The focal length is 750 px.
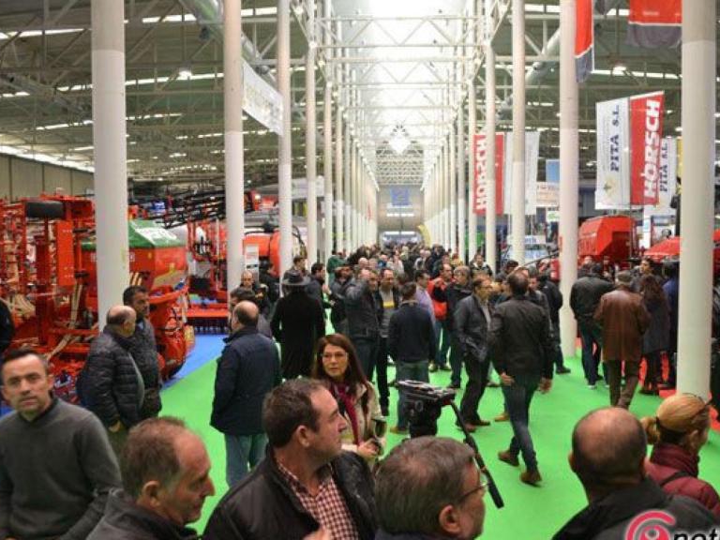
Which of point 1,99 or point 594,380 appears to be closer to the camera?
point 594,380

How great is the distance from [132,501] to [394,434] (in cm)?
585

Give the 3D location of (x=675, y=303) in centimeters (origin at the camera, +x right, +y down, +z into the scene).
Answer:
(410, 43, 954)

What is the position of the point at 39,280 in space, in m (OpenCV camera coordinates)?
(-4.29, 0.15, 10.19)

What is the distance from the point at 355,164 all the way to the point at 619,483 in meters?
43.7

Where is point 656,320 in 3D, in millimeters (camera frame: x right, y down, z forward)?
(3692, 624, 9131)

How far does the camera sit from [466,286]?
32.5 ft

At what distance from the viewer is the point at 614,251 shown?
1664 cm

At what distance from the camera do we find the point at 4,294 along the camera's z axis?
995cm

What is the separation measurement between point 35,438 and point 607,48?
22.5m

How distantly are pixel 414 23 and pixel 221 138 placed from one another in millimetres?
11952

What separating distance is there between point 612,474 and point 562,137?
36.4 ft

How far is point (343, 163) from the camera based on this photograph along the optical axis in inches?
1596

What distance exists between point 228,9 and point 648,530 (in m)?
11.9

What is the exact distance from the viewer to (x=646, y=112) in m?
12.6

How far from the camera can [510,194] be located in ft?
64.9

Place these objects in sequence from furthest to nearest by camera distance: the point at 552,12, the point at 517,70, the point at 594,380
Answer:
1. the point at 552,12
2. the point at 517,70
3. the point at 594,380

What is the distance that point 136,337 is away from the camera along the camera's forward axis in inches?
217

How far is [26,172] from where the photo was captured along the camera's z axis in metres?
40.2

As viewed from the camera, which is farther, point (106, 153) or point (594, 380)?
point (594, 380)

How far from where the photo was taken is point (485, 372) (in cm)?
768

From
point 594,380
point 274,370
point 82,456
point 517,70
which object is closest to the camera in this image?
point 82,456

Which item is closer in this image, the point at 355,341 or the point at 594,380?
the point at 355,341
